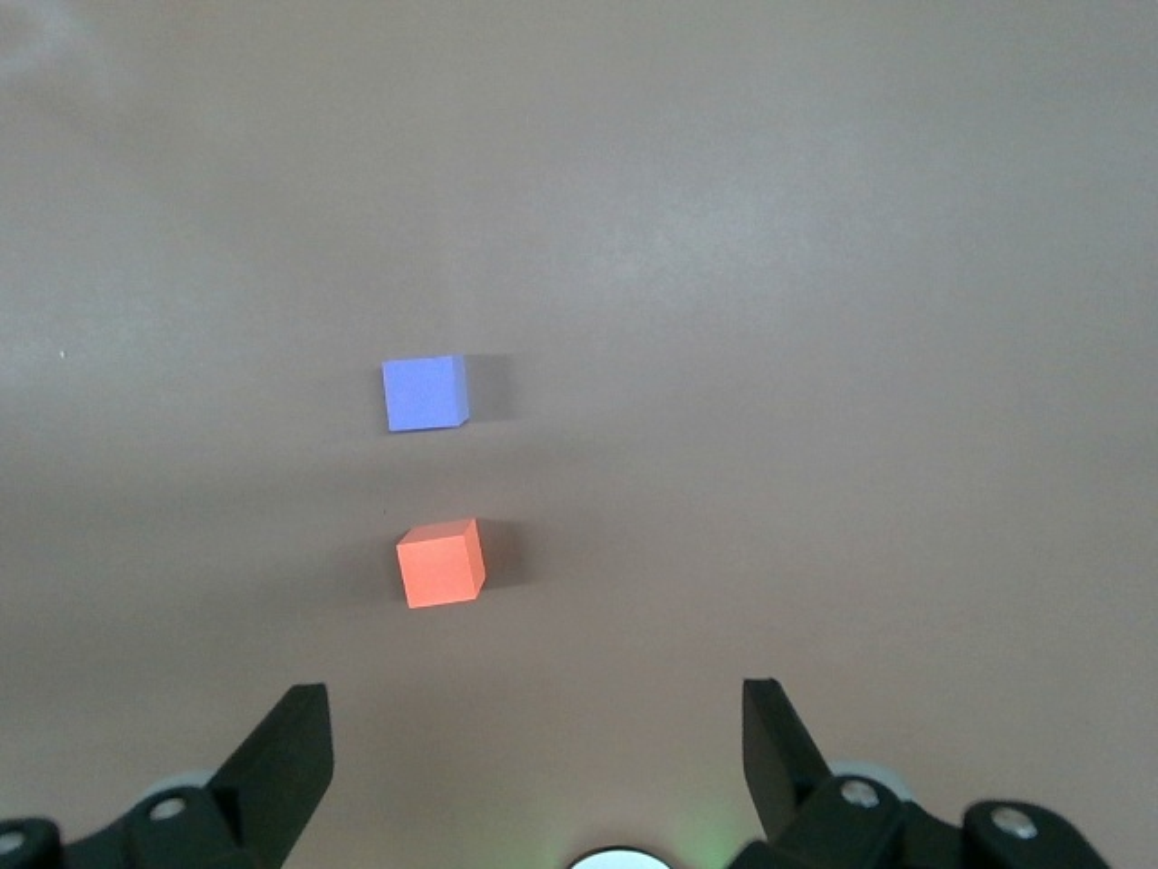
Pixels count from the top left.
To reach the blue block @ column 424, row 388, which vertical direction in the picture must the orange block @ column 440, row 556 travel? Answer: up
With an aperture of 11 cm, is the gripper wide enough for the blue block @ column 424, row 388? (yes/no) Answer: yes
